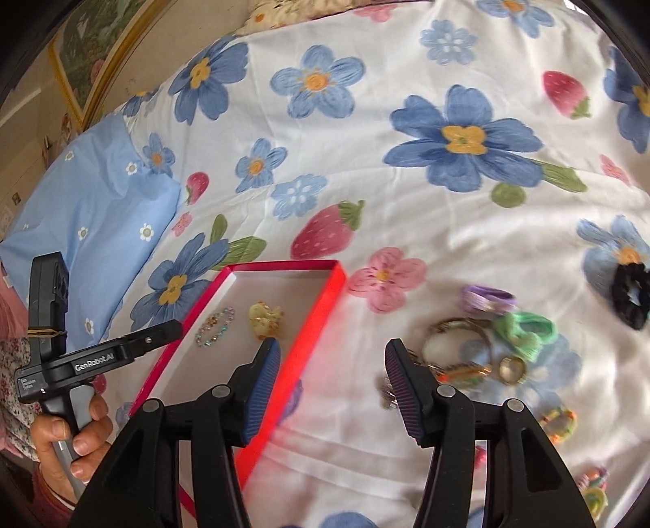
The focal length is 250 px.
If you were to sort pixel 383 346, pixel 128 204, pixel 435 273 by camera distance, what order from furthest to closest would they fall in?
pixel 128 204
pixel 435 273
pixel 383 346

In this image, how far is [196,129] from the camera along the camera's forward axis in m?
0.48

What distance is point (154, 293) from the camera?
17.55 inches

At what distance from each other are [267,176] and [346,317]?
383 mm

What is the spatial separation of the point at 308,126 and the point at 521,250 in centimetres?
43.2

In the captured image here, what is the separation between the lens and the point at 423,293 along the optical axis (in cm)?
21.8

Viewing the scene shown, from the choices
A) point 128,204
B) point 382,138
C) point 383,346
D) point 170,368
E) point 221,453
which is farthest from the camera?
point 128,204

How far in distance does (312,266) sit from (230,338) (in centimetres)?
13.5

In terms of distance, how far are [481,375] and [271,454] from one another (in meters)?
0.17

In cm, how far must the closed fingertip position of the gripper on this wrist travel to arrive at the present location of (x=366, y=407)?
7.9

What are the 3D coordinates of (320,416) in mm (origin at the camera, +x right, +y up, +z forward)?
(-8, -110, 178)

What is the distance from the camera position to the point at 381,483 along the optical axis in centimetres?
12.3

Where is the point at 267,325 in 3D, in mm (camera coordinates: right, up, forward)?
(-63, -48, 246)

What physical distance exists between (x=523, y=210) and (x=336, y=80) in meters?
0.39

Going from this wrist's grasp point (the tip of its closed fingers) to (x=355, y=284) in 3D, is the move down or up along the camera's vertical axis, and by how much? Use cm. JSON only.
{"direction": "up", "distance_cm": 3.0}

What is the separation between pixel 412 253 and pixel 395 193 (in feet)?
0.38

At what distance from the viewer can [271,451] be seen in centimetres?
16.5

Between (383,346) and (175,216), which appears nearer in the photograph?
(383,346)

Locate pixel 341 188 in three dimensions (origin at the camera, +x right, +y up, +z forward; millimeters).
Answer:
(19, 145, 386)

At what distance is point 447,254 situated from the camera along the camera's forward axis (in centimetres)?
22.9

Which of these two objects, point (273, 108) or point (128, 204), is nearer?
point (273, 108)

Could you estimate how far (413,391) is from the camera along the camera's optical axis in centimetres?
7.7

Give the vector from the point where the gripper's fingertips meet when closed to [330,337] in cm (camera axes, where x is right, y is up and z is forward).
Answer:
(0.0, -1.9, 10.1)

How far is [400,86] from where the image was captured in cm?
34.2

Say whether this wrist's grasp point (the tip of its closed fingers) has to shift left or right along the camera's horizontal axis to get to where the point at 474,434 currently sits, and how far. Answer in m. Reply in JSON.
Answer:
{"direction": "right", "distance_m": 0.040}

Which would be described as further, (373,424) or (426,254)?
(426,254)

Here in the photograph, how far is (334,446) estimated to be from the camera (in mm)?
155
